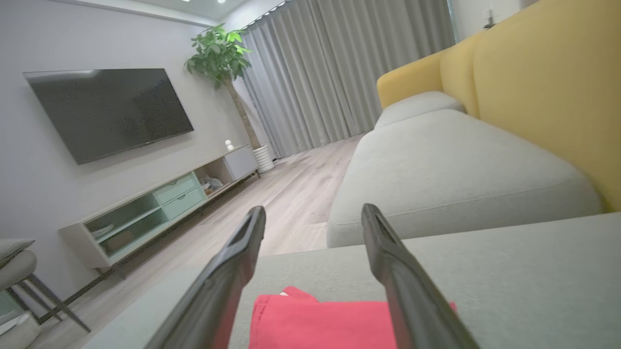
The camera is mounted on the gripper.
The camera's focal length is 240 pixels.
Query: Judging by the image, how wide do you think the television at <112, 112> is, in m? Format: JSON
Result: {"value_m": 0.713}
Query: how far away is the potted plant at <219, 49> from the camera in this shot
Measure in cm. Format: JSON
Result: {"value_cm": 279.0}
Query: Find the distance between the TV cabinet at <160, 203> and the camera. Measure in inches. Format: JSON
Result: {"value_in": 79.1}
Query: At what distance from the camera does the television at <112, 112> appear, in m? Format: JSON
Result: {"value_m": 1.988}
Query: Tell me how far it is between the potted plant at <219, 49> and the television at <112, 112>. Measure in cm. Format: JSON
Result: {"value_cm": 143.0}
